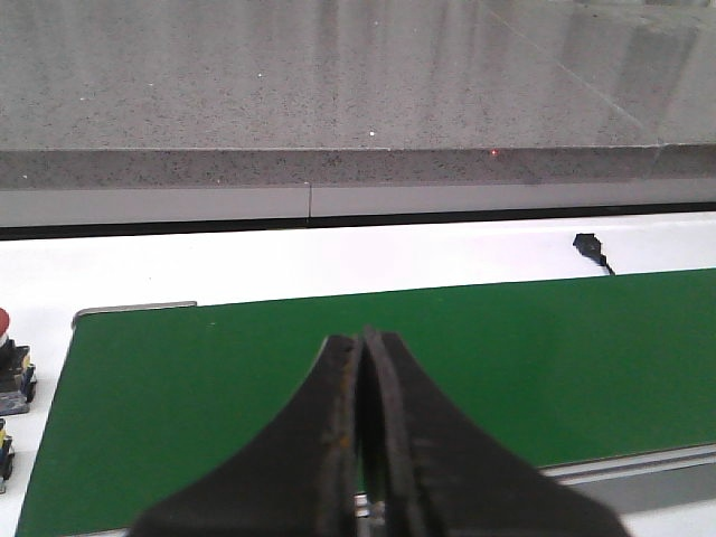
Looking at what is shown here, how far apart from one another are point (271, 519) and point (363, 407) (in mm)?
53

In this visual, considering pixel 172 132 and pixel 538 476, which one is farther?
pixel 172 132

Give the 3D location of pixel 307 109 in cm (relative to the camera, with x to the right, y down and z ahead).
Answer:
(-5.7, -14.9, 60.1)

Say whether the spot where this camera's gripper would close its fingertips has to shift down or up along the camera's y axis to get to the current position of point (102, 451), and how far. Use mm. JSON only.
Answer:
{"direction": "down", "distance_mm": 77}

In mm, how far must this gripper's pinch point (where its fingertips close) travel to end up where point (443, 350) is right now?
267

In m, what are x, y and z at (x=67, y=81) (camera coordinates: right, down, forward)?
(-0.316, -0.179, 0.604)

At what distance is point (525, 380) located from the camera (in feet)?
1.175

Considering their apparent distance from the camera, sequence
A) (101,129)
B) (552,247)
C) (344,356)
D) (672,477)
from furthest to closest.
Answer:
(552,247) → (101,129) → (672,477) → (344,356)

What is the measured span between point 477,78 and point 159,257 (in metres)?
0.458

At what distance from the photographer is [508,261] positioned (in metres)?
0.568

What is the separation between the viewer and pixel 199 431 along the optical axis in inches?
12.25

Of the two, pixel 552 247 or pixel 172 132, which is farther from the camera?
pixel 552 247

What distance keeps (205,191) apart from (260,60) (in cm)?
24.7

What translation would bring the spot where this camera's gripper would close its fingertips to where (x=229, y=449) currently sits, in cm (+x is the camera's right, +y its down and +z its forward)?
(-7.0, 7.8, 18.7)

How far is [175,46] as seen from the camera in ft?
2.378

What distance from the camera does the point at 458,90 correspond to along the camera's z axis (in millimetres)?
684

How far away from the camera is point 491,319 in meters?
0.401

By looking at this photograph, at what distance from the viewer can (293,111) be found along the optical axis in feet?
1.954

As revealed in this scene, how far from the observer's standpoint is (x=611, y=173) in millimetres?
611

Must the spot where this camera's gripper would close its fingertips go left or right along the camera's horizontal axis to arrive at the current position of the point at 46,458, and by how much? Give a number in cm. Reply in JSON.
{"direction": "left", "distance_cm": 16.3}

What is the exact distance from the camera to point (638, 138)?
610 mm

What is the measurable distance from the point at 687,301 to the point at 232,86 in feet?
1.647

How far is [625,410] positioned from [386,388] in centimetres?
31.5

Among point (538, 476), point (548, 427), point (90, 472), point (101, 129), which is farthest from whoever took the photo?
point (101, 129)

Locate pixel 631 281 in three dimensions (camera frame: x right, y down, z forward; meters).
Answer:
(0.221, 0.029, 0.450)

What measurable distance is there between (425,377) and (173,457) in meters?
0.251
